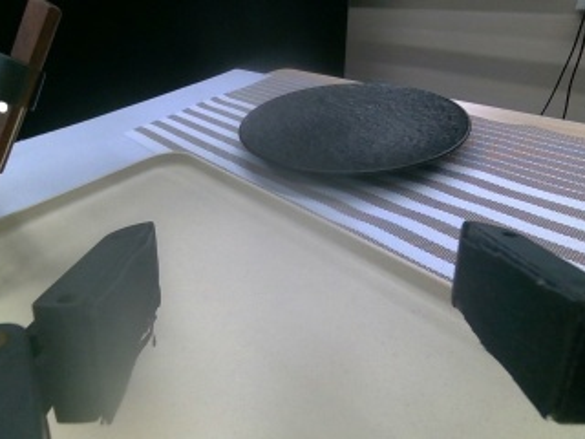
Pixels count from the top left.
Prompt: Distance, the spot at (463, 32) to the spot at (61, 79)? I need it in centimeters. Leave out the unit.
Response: 123.3

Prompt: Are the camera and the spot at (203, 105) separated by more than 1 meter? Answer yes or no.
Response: no

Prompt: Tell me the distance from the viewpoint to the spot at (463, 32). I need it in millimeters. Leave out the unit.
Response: 1337

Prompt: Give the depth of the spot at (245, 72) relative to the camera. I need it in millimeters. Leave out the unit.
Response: 614

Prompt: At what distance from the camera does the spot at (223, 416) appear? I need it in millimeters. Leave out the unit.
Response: 169

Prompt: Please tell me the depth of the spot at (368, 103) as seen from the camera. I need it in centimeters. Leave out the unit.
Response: 43.1

